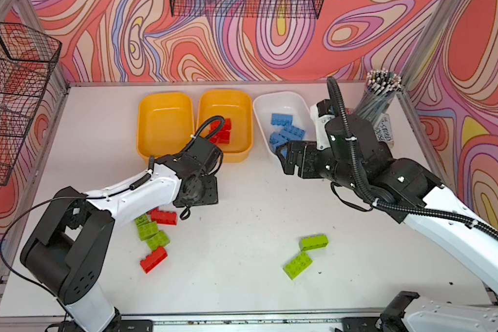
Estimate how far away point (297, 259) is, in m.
0.848
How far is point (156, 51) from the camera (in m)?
1.190
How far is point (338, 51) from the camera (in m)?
1.199
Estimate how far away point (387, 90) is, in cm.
95.6
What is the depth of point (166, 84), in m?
1.297
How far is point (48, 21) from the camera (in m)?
1.082
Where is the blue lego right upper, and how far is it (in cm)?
(277, 118), 110.9 cm
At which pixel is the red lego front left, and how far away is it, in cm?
(152, 261), 82.5 cm
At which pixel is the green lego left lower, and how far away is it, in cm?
(160, 240), 86.6 cm
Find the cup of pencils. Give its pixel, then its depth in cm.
(383, 85), 96.6 cm
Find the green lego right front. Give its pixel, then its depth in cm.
(295, 269), 83.0 cm
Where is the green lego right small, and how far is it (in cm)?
(319, 241), 86.9 cm
